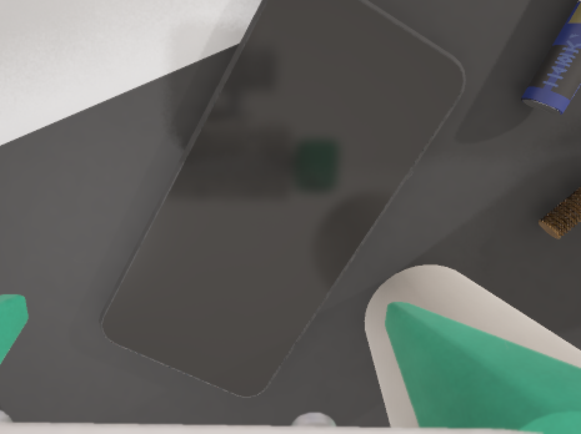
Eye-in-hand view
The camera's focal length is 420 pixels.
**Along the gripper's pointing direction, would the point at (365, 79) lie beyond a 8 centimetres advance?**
nope

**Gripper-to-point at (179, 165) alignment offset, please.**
1.7 centimetres to the left / 1.9 centimetres up

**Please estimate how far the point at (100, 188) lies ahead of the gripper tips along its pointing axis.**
roughly 6.9 centimetres

